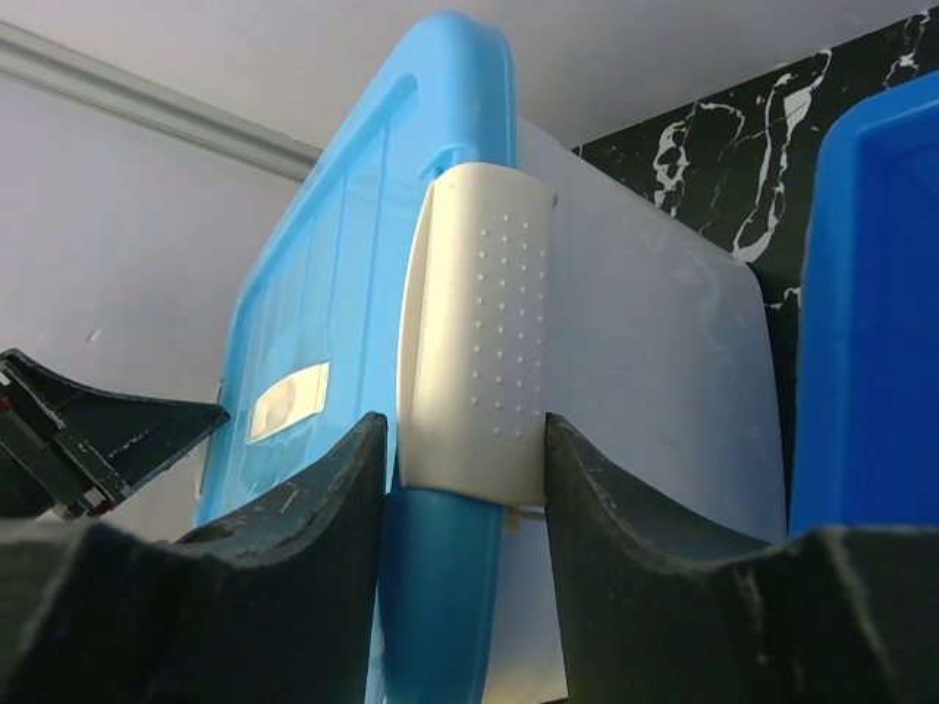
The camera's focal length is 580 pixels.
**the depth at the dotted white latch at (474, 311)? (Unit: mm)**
133 mm

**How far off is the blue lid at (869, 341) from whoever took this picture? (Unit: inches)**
6.2 in

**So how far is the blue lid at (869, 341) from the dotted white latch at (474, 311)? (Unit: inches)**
4.4 in

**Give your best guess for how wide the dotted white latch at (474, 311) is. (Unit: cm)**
3.4 cm

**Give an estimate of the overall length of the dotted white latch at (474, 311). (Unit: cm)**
7.9 cm

